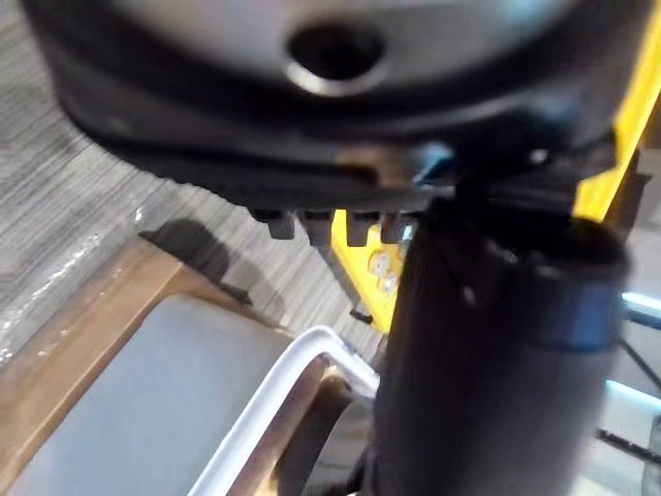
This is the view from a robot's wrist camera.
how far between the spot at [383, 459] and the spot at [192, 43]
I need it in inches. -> approx. 3.1 in
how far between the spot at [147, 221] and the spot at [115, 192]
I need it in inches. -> approx. 3.4 in
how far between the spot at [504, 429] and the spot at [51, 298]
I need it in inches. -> approx. 31.9 in
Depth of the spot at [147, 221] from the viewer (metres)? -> approx. 0.697 m
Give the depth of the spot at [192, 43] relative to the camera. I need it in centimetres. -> approx. 4.2 cm
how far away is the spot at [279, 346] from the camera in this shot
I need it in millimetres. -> approx. 372 mm
